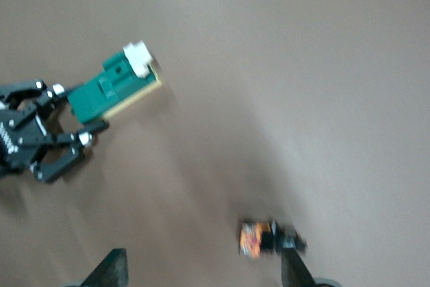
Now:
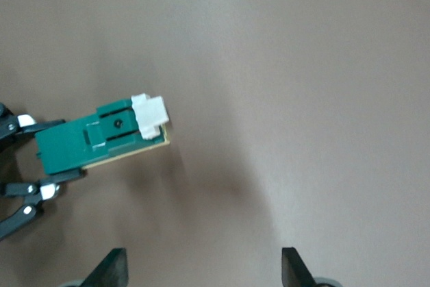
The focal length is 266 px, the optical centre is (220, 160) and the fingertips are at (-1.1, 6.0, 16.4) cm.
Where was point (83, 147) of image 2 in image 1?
[100, 97]
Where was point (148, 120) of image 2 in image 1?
[138, 61]
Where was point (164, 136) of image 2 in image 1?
[155, 76]
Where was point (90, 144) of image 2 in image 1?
[104, 94]
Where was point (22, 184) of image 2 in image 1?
[66, 133]
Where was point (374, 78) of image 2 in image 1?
out of view
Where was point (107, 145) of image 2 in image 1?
[114, 88]
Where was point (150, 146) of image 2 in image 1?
[147, 87]
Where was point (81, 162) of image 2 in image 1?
[101, 108]
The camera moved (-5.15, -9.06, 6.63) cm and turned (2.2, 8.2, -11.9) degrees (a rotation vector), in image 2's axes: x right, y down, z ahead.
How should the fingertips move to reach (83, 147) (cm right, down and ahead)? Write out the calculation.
Match in image 1: (100, 97)
Lens distortion: small
Corrected for the turn = (100, 97) rotated by (-2.2, -8.2, 11.9) degrees = (69, 74)
Disparity in y = 74 − 147 = -73 px
Pixels from centre = 74 − 160 = -86 px
Depth = (focal length × move down − pixels from centre × move ahead) ÷ disparity = (266 × (-9.06) − (-86) × 6.63) ÷ (-73) = (-2409.96 − (-570.18)) ÷ (-73) = -1839.78 ÷ (-73) = 25.2 cm
Right of the camera ≈ -13.2 cm
Down from the camera ≈ -1.2 cm
From the fingertips = (right, down, depth) − fingertips = (-13.2, -1.2, 25.2) − (-1.1, 6.0, 16.4) = (-12.1, -7.2, 8.8) cm
Between the fingers? no
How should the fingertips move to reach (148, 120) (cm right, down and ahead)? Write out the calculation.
Match in image 1: (138, 61)
Lens distortion: small
Corrected for the turn = (138, 61) rotated by (-2.2, -8.2, 11.9) degrees = (119, 49)
Disparity in y = 49 − 120 = -71 px
Pixels from centre = 49 − 160 = -111 px
Depth = (focal length × move down − pixels from centre × move ahead) ÷ disparity = (266 × (-9.06) − (-111) × 6.63) ÷ (-71) = (-2409.96 − (-735.93)) ÷ (-71) = -1674.03 ÷ (-71) = 23.6 cm
Right of the camera = (x − centre x) × depth ÷ focal length = (148 − 220) × 23.6 ÷ 266 = -6.4 cm
Down from the camera = (y − centre y) × depth ÷ focal length = (120 − 160) × 23.6 ÷ 266 = -3.5 cm
From the fingertips = (right, down, depth) − fingertips = (-6.4, -3.5, 23.6) − (-1.1, 6.0, 16.4) = (-5.3, -9.5, 7.2) cm
Between the fingers? no
